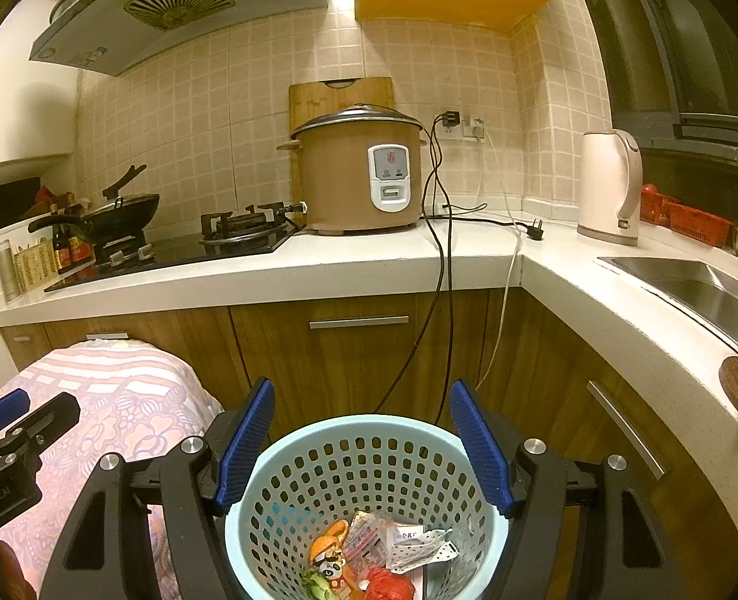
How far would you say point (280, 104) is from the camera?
809 mm

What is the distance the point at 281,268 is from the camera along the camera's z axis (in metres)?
0.404

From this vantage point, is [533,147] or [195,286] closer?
[195,286]

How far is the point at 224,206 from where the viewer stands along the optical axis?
92.4cm

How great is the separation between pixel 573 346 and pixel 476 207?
0.743 meters

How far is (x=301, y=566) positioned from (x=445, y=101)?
1177mm

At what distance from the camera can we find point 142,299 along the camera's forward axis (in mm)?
412

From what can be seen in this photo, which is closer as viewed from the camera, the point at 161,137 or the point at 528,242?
the point at 528,242

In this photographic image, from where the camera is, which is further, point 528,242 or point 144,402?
point 528,242

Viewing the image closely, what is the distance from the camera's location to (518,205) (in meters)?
0.949

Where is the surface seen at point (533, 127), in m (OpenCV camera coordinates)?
(0.525, -0.553, 0.774)

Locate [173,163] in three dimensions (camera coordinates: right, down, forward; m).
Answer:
(-0.683, -0.486, 0.851)

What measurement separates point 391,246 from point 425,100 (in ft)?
2.184

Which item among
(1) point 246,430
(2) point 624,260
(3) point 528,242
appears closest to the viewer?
(1) point 246,430

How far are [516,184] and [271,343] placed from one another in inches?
36.52

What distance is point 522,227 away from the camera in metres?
0.593

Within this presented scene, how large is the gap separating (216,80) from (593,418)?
49.66 inches

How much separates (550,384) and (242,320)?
0.462 m

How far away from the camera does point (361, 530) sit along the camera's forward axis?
354 millimetres

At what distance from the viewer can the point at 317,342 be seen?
0.465 m

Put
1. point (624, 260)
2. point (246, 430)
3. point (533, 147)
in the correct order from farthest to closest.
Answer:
1. point (533, 147)
2. point (624, 260)
3. point (246, 430)

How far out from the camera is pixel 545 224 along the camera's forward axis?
67.0cm

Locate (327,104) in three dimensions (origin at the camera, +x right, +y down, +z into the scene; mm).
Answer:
(-123, -595, 800)
